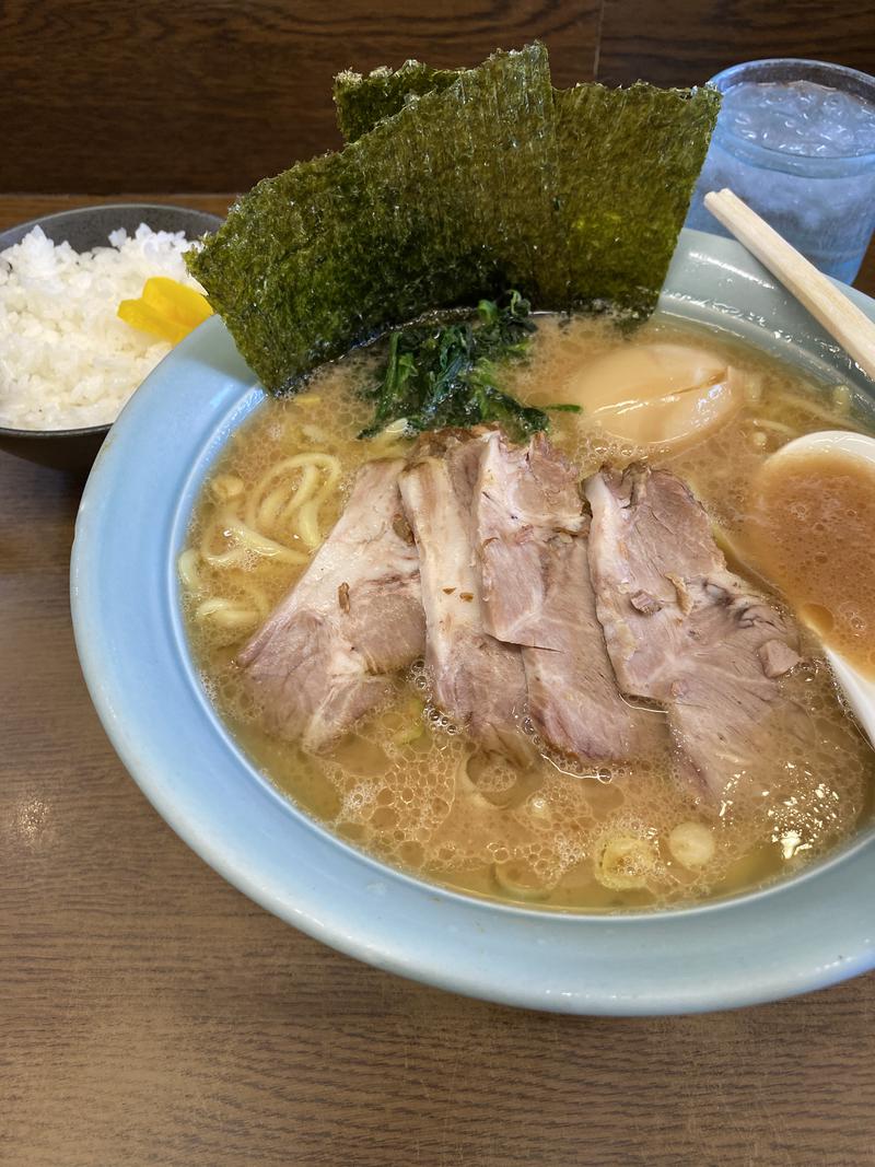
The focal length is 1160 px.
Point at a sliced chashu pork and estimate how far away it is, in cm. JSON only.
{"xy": [688, 627], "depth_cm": 28.8}
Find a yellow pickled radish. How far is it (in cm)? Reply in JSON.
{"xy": [166, 310], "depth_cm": 37.8}
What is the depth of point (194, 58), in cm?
48.3
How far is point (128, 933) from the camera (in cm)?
28.9
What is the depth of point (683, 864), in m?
0.270
